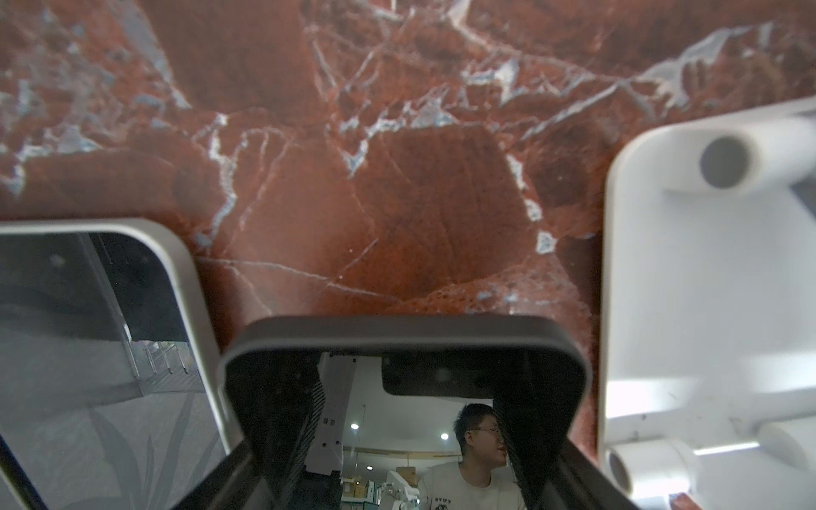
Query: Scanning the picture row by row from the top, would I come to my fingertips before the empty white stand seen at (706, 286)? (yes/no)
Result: no
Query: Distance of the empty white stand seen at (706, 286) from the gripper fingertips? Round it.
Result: 4 inches
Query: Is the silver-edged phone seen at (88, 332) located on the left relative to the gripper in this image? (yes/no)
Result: yes
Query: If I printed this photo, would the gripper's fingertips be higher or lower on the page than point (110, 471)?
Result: higher
